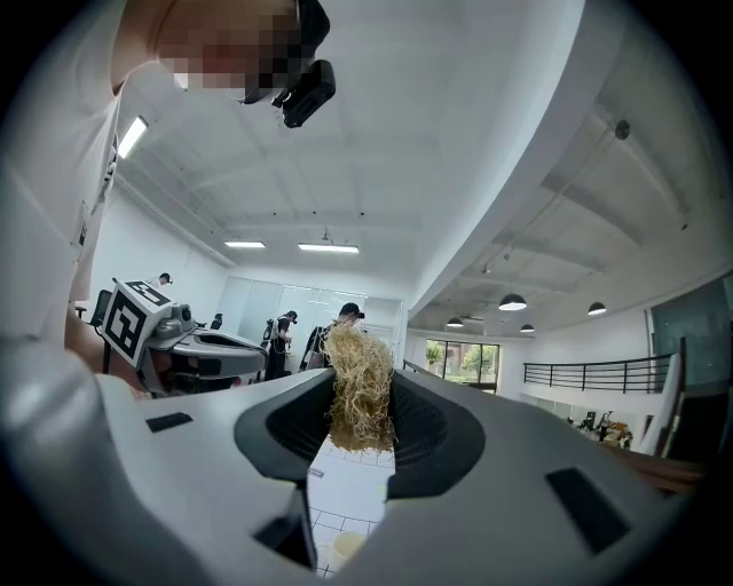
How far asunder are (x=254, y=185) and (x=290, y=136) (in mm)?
1480

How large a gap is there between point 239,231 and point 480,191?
18.001 ft

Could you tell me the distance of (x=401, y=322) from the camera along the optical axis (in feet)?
12.453

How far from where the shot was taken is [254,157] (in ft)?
7.622

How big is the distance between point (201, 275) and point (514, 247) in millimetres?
7681

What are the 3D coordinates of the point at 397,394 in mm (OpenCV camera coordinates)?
(18, 55, 80)

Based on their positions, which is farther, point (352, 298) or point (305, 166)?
point (352, 298)

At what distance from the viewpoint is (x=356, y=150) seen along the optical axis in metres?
2.181

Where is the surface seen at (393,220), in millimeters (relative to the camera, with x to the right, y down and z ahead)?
(642, -1402, 3441)

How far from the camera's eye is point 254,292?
14.358 feet

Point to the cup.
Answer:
[340,548]

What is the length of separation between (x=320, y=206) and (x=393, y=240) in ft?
5.824

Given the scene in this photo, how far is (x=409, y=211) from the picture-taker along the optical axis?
122.78 inches

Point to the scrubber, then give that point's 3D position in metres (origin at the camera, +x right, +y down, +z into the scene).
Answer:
(361,395), at (-0.001, 0.056, 0.081)

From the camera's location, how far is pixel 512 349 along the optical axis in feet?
16.755

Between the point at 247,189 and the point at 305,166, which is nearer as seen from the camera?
the point at 305,166

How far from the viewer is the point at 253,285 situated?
14.607ft

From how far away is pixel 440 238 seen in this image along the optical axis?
2092mm

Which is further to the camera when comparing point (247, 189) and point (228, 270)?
point (228, 270)
